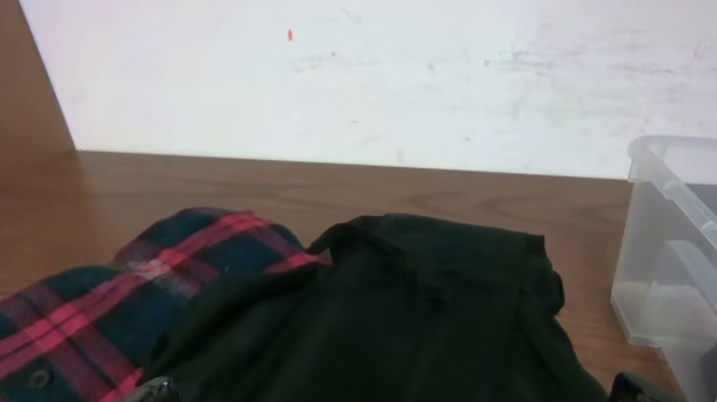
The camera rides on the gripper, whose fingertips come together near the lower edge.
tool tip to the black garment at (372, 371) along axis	129 millimetres
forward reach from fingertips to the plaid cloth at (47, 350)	129 millimetres
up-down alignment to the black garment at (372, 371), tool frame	down: 110 millimetres
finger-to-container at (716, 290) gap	227 millimetres
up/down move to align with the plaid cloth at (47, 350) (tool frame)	down: 96 millimetres
